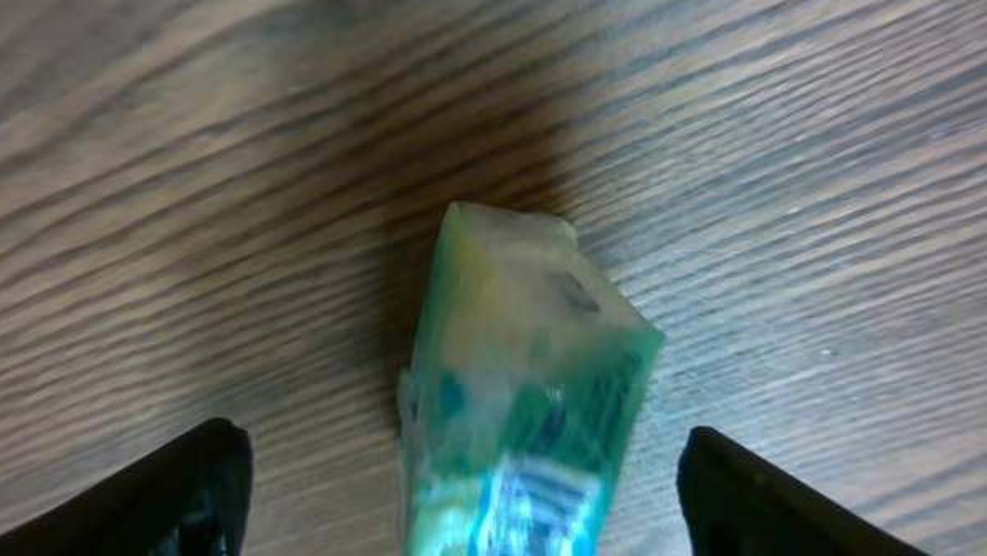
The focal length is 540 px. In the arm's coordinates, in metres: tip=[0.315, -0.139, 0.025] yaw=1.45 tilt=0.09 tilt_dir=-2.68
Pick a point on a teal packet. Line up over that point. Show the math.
Teal packet: pixel (510, 440)
Where the gripper would land: (465, 347)
Error right in the picture ≈ 0.008 m
Error up in the picture ≈ 0.015 m (measured parallel to the ground, though from here the point appears below the landing spot)
Picture right, in the arm's axes = (cos(yaw), sin(yaw)) = (cos(1.45), sin(1.45)) = (0.121, 0.993)
Picture up, in the arm's axes = (-sin(yaw), cos(yaw)) = (-0.993, 0.121)
Move = error right × picture right + error up × picture up = 0.008 × (0.121, 0.993) + 0.015 × (-0.993, 0.121) = (-0.014, 0.010) m
New position = tip + move = (0.315, -0.139) + (-0.014, 0.010) = (0.301, -0.129) m
Length of the move = √((-0.014)² + 0.010²) = 0.017 m
Already lined up (within 0.02 m)? 0.017 < 0.02, so yes
